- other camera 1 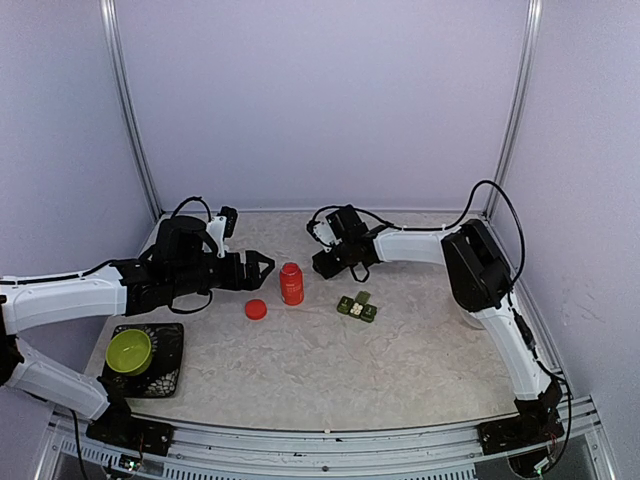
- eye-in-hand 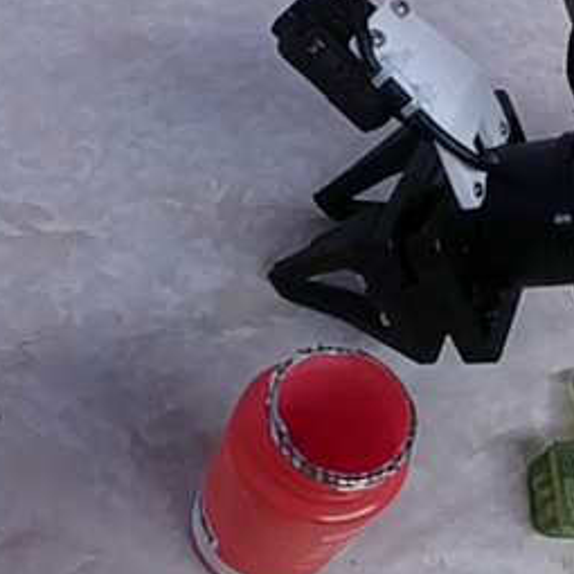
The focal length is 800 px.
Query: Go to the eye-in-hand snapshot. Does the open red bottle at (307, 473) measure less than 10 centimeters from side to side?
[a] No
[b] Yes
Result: b
